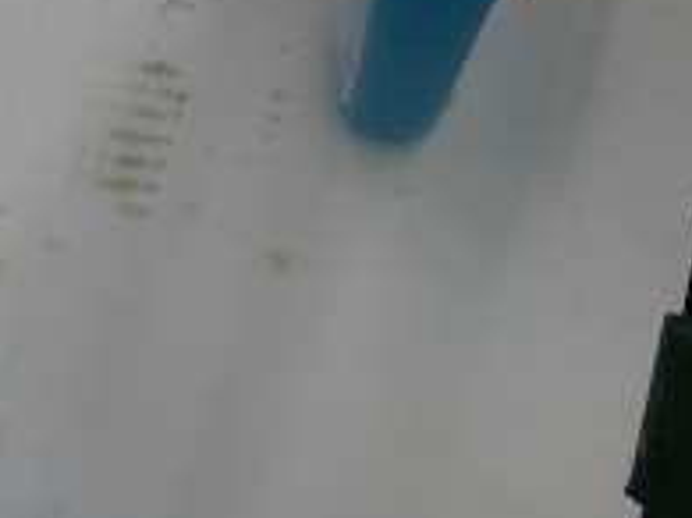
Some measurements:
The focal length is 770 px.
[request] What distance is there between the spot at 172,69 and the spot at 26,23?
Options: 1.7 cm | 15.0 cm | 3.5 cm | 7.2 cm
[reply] 7.2 cm
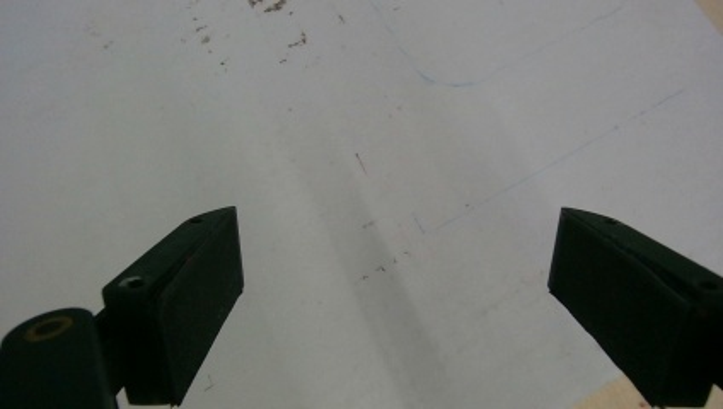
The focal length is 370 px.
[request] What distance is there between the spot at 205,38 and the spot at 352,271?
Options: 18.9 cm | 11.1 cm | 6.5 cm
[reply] 18.9 cm
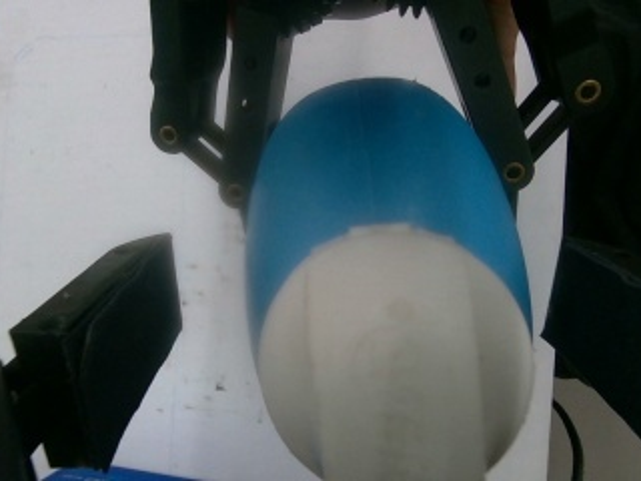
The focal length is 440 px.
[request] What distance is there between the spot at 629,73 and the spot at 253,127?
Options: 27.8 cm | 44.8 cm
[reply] 44.8 cm
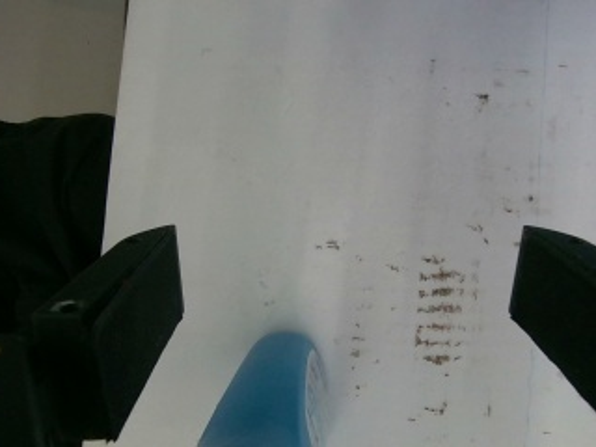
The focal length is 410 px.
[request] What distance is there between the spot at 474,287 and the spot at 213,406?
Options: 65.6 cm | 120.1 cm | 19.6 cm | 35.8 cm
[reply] 19.6 cm
